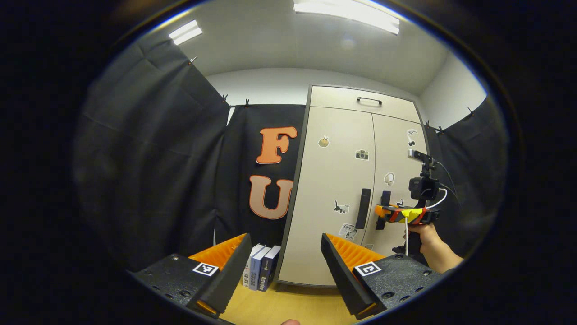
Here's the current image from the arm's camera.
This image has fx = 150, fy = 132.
Comparing the small handle near 369,100 and the point at 235,70, the more distant object is the point at 235,70.
distance from the small handle near 369,100 to the point at 309,76 is roughly 67 in
The beige double-door shoe cabinet near 342,149 is at a depth of 19 in.
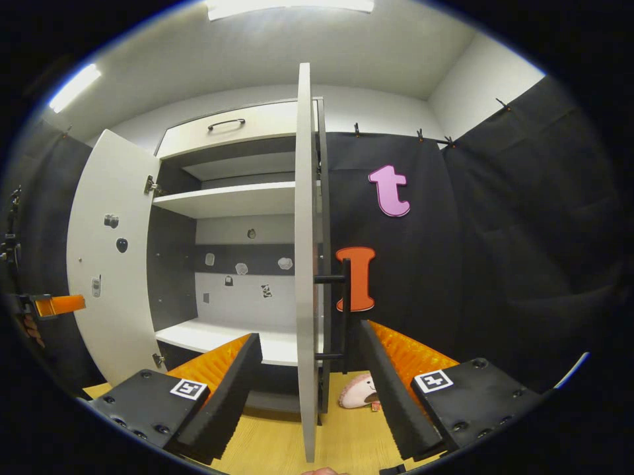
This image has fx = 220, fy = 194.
Comparing the point at 363,119 and the point at 397,349, the more distant object is the point at 363,119.
distance from the point at 144,265 to the point at 286,265 is roughly 19 in
The point at 144,265 is at a depth of 18 in.
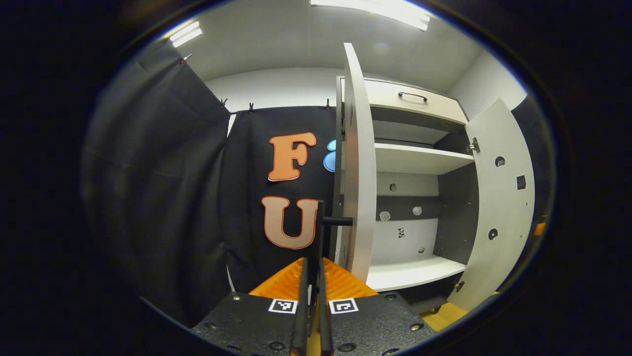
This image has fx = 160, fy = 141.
distance from the point at 277,151 to the point at 206,251 is roughly 27 in
The point at 213,206 is at a depth of 26 in.
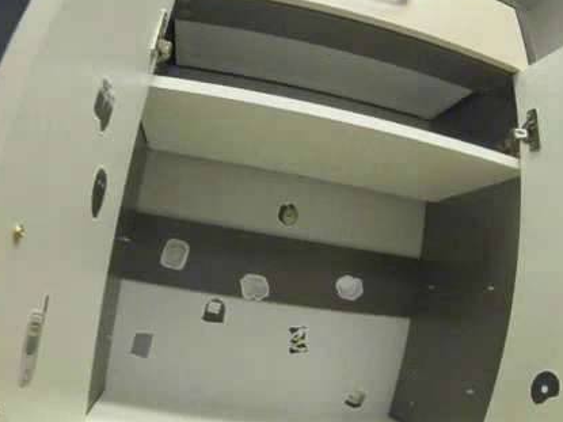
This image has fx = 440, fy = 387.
distance from the point at 369,26 to the open shoe cabinet near 304,136 is roughly 7 in
The point at 463,68 is at a depth of 22 in.
